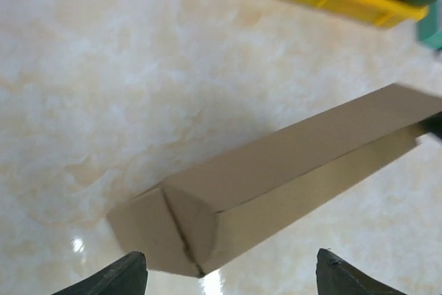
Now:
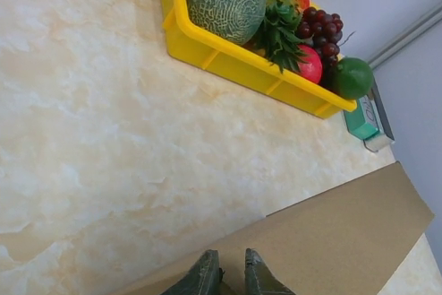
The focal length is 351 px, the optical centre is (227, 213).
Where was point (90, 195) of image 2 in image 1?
[134, 131]
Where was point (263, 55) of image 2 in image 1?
out of view
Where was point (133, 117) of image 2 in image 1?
[172, 53]
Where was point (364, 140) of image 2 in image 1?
[436, 50]
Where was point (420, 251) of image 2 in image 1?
out of view
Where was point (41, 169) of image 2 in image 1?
[94, 110]
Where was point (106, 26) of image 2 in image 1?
out of view
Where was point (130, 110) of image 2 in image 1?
[169, 46]
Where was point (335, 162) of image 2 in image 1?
[391, 81]
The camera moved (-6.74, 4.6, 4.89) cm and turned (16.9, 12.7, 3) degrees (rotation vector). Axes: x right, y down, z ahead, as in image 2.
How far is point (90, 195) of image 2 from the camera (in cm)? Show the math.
Same point in image 1: (134, 131)
Lens distortion: small
With the camera's turn undone = (134, 131) rotated by (-16.9, -12.7, -3) degrees = (45, 241)
Disparity in y = 241 - 195 = 46 px
Pixels from centre = 241 - 213 = 28 px
Depth = (focal length · move down - pixels from centre · move ahead) / disparity = (351 · 4.6 - 28 · 4.89) / 46 = (1614.6 - 136.92) / 46 = 1477.68 / 46 = 32.1 cm
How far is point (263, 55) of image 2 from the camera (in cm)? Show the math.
Same point in image 1: out of view, so can't triangulate
Depth ≈ 51.7 cm
